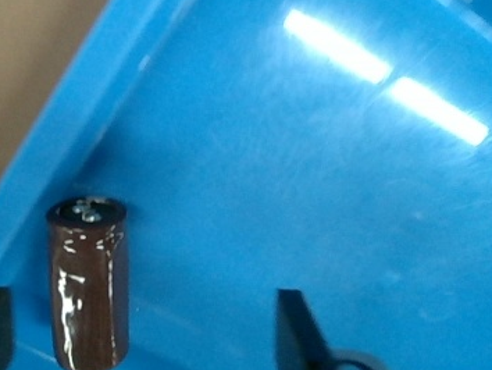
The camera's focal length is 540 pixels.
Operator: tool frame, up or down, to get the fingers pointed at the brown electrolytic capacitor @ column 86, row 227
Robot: up
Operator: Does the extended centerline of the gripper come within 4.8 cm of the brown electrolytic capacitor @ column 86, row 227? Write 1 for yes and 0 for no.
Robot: 1
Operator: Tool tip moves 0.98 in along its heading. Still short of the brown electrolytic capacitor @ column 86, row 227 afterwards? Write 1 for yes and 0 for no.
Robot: 0
